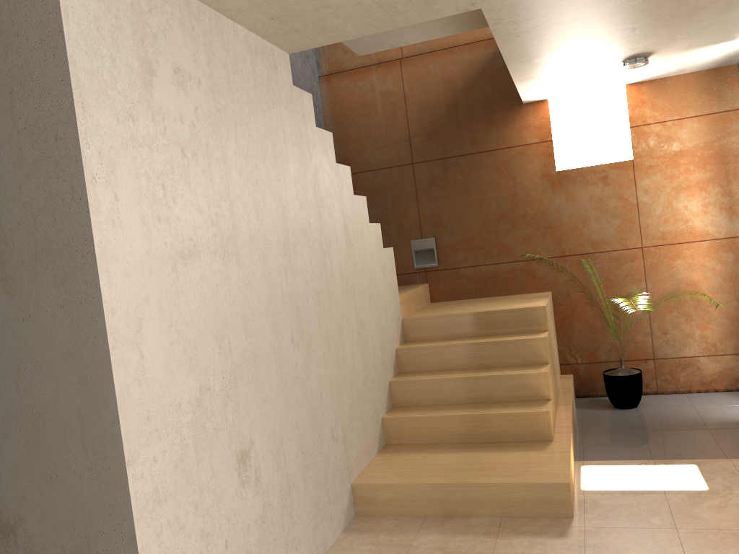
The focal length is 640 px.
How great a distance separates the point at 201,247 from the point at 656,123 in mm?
4121

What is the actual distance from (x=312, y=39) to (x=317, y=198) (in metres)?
0.82

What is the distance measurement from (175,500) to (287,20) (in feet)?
6.71

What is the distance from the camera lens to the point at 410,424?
4.06 metres

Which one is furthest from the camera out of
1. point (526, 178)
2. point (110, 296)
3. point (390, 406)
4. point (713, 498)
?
point (526, 178)

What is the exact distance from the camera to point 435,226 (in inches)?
224

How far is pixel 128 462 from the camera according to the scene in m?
1.88

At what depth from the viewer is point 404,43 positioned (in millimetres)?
4343

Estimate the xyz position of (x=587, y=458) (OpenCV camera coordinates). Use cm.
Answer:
(137, 114, 402)

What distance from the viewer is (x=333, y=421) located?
336cm

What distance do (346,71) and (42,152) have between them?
4303 mm

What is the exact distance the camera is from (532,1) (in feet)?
9.84

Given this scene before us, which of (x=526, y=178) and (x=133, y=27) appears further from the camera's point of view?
(x=526, y=178)

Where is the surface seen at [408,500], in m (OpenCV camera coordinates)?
(0.21, 1.20, 3.42)

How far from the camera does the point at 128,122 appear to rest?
2047mm

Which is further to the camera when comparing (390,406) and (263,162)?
(390,406)

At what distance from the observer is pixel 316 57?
5.94 m

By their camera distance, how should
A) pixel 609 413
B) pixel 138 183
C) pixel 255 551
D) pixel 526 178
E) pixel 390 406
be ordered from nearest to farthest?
pixel 138 183 → pixel 255 551 → pixel 390 406 → pixel 609 413 → pixel 526 178

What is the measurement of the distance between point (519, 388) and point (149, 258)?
2724mm

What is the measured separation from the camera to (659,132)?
200 inches

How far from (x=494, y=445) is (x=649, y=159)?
9.07 ft

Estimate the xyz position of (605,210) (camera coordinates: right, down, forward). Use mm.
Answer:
(1932, -541, 5247)

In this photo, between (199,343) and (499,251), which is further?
(499,251)
